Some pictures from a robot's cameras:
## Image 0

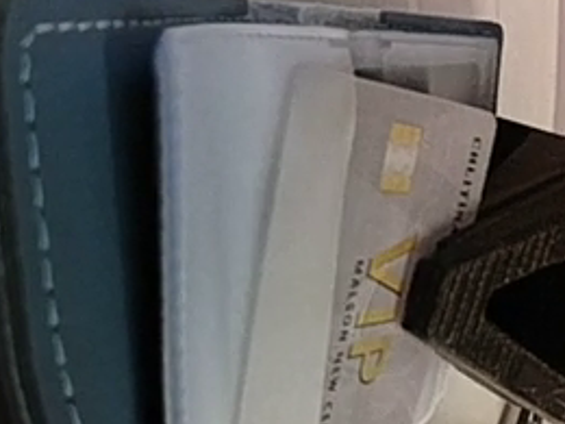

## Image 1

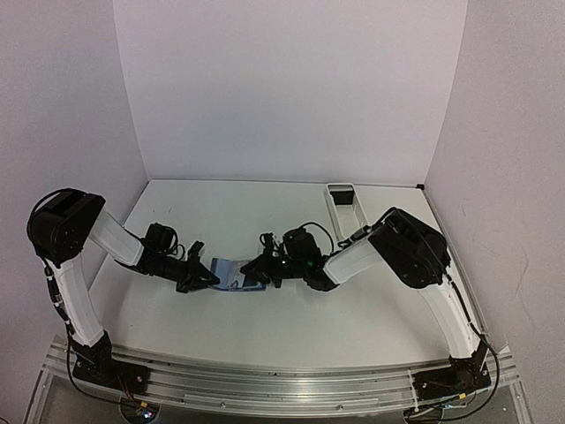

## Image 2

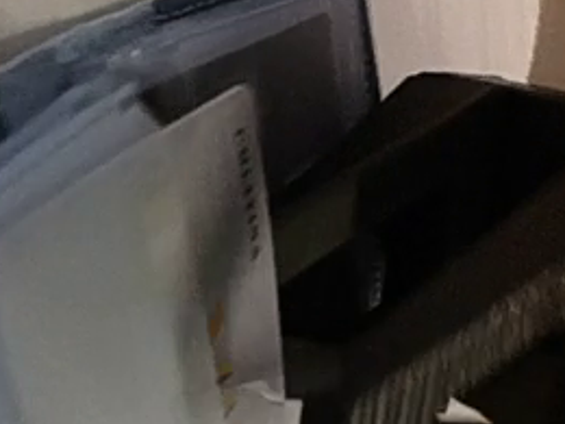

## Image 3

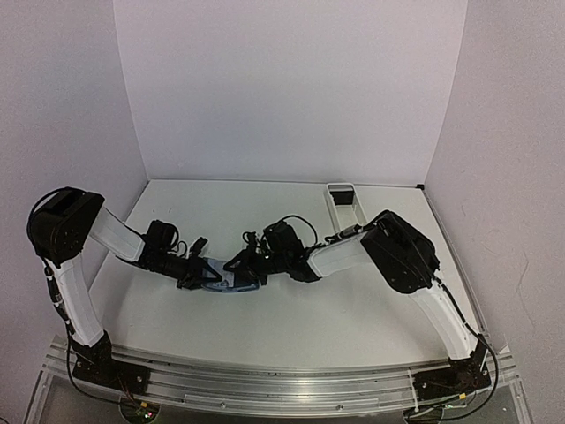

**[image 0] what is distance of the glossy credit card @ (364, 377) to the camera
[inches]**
Along the camera's viewing axis, the glossy credit card @ (364, 377) is 5.1 inches out.

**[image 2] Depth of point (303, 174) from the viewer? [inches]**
The distance between the lens and point (303, 174) is 5.0 inches.

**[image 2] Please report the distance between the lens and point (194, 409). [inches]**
Relative to the camera, point (194, 409) sits at a depth of 3.8 inches.

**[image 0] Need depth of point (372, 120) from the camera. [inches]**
Looking through the camera, point (372, 120) is about 4.6 inches away.

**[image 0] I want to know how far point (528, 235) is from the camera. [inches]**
The depth of point (528, 235) is 5.3 inches.

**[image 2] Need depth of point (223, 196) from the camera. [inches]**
Point (223, 196) lies at roughly 4.0 inches from the camera.

